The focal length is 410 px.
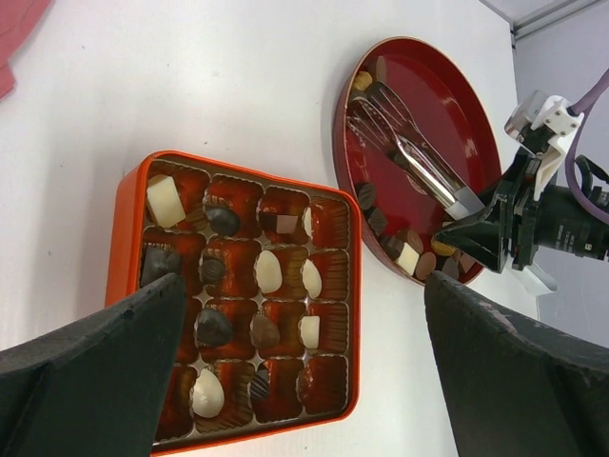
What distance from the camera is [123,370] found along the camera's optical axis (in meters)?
0.097

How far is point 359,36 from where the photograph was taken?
467 mm

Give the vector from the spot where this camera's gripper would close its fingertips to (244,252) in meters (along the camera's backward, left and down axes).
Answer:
(-0.170, 0.046, 0.000)

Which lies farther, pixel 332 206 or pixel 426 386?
pixel 426 386

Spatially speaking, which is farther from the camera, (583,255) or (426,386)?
(426,386)

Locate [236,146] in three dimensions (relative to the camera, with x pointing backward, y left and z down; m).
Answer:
(-0.354, 0.058, -0.071)

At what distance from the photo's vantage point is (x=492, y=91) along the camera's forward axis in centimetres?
64.5

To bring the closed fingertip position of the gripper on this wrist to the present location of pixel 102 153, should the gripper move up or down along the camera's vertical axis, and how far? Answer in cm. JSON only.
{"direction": "up", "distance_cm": 7.1}

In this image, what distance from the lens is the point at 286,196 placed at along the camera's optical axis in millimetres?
326

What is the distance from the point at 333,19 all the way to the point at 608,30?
1.752 feet

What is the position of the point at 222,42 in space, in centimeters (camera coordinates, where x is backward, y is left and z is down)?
(-35.8, 7.2, -16.2)

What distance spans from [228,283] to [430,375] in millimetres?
287

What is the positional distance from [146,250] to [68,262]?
50 millimetres

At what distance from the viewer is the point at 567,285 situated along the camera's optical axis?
2.303 feet

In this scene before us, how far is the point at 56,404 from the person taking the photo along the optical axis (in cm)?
7.2

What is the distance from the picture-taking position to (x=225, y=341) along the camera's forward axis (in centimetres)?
29.4

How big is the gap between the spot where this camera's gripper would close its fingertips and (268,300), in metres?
0.180

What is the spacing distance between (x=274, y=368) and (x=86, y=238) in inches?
6.50

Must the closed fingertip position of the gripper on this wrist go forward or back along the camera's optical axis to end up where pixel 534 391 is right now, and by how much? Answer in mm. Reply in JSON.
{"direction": "back", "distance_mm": 73}

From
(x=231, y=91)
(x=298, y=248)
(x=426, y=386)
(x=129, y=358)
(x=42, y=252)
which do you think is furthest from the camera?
(x=426, y=386)

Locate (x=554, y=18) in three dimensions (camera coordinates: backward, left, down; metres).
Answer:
(-0.730, -0.450, -0.379)

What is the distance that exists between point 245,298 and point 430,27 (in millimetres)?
467

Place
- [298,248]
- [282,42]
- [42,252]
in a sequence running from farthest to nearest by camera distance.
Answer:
[282,42]
[298,248]
[42,252]

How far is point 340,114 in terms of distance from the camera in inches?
16.24

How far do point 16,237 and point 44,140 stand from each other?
0.214 ft

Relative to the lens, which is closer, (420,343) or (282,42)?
(282,42)

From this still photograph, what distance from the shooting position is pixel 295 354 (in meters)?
0.328
